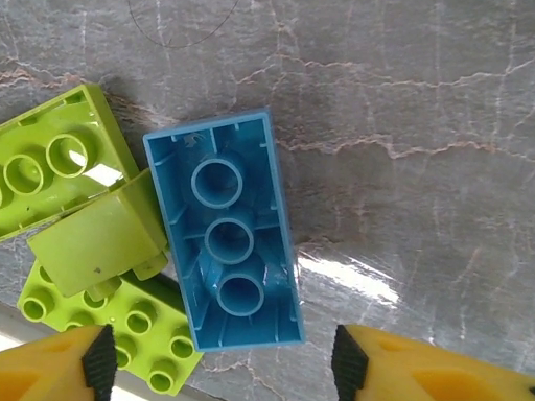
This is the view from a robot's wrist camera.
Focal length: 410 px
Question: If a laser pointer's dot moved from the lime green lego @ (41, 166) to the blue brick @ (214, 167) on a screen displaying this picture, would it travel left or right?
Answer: right

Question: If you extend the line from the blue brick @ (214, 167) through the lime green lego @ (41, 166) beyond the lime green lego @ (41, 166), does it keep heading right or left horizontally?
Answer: left

